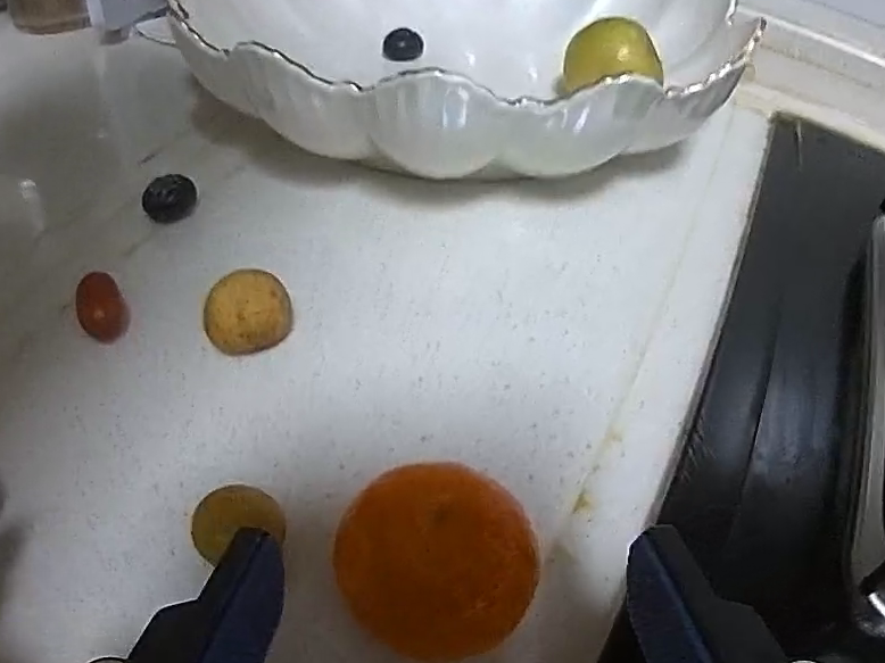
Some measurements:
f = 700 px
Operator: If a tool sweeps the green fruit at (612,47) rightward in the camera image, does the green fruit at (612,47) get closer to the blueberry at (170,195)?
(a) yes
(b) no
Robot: b
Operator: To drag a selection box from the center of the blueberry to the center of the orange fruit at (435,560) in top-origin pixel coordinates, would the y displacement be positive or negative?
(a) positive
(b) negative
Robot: a
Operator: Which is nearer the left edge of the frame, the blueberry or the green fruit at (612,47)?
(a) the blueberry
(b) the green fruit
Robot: a
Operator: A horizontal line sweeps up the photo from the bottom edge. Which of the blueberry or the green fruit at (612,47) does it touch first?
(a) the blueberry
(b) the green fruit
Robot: a
